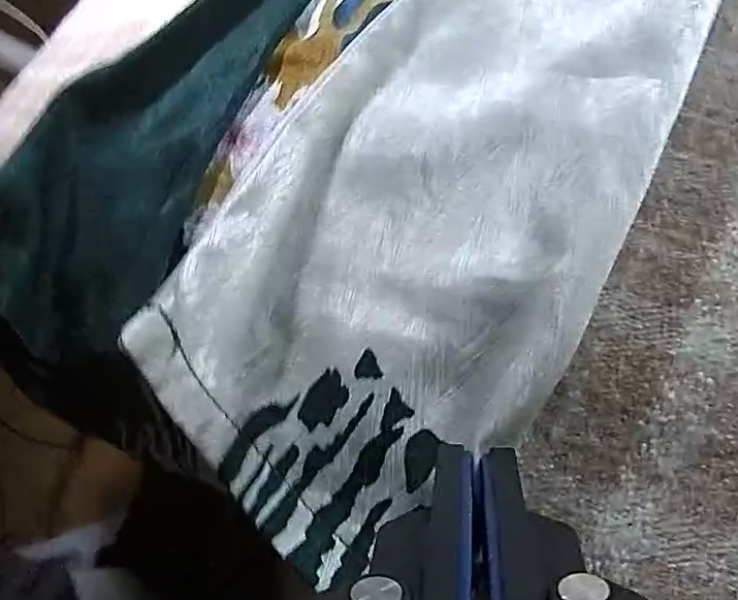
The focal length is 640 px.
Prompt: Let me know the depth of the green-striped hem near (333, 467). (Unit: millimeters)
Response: 130 mm

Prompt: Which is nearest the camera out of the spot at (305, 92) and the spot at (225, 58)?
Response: the spot at (305, 92)

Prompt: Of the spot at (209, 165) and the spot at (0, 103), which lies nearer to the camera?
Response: the spot at (209, 165)

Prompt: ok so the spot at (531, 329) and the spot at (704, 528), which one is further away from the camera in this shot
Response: the spot at (531, 329)

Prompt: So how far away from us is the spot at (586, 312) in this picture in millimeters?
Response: 122 mm

